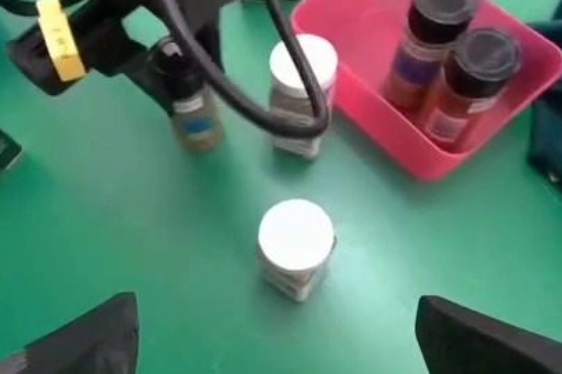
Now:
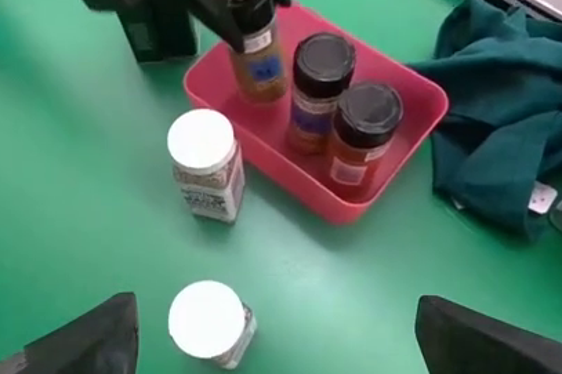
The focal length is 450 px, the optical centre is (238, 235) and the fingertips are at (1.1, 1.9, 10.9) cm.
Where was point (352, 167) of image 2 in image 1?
[452, 119]
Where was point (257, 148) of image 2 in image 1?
[354, 88]
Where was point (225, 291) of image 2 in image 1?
[320, 213]
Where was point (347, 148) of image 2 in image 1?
[452, 96]
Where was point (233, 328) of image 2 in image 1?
[320, 250]
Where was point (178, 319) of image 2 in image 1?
[270, 227]
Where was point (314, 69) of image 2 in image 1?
[432, 10]
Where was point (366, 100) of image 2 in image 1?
[485, 44]
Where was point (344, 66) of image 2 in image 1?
[463, 12]
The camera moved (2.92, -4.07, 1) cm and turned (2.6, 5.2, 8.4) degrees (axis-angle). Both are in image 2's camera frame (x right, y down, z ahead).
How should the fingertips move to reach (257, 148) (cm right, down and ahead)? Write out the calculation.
Match in image 1: (354, 88)
Lens distortion: small
With the camera's turn undone = (354, 88) rotated by (-2.6, -5.2, -8.4) degrees = (290, 101)
Shift in y = 101 − 148 = -47 px
Pixels from centre = 101 − 235 = -134 px
Depth = (focal length × move down − pixels from centre × move ahead) / shift = (450 × (-4.07) − (-134) × 1) / (-47) = (-1831.5 − (-134)) / (-47) = -1697.5 / (-47) = 36.1 cm
Right of the camera = (x − centre x) × depth / focal length = (257 − 238) × 36.1 / 450 = 1.5 cm
Down from the camera = (y − centre y) × depth / focal length = (148 − 235) × 36.1 / 450 = -7.0 cm
Offset = (right, down, depth) − fingertips = (1.5, -7.0, 36.1) − (1.1, 1.9, 10.9) = (0.4, -8.9, 25.2) cm
Would closing now pinch that exact spot? no
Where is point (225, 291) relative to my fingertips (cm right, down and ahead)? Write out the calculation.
Match in image 1: (320, 213)
Lens distortion: small
With the camera's turn undone = (320, 213) rotated by (-2.6, -5.2, -8.4) degrees = (276, 225)
Shift in y = 225 − 291 = -66 px
Pixels from centre = 225 − 235 = -10 px
Depth = (focal length × move down − pixels from centre × move ahead) / shift = (450 × (-4.07) − (-10) × 1) / (-66) = (-1831.5 − (-10)) / (-66) = -1821.5 / (-66) = 27.6 cm
Right of the camera = (x − centre x) × depth / focal length = (225 − 238) × 27.6 / 450 = -0.8 cm
Down from the camera = (y − centre y) × depth / focal length = (291 − 235) × 27.6 / 450 = 3.4 cm
Offset = (right, down, depth) − fingertips = (-0.8, 3.4, 27.6) − (1.1, 1.9, 10.9) = (-1.9, 1.5, 16.7) cm
Would closing now pinch that exact spot? no
